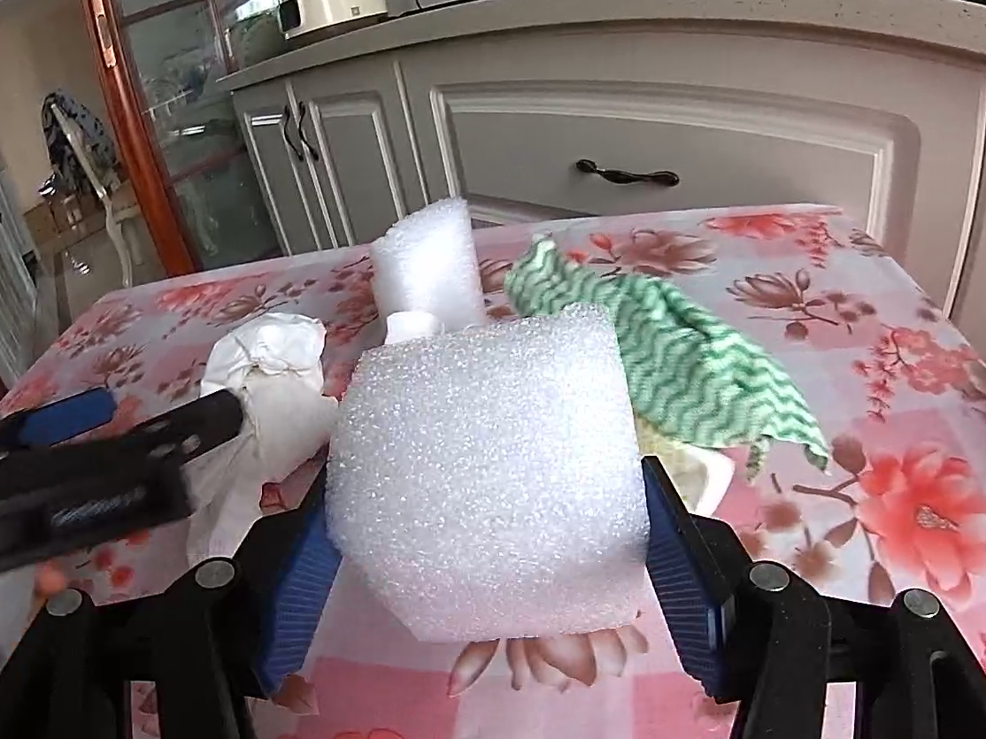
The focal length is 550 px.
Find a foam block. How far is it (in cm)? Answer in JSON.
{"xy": [427, 263], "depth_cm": 27.5}
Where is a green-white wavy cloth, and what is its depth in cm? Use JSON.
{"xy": [702, 382], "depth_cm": 16.5}
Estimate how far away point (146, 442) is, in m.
0.139
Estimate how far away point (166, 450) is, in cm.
13.7
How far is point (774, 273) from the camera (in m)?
0.337
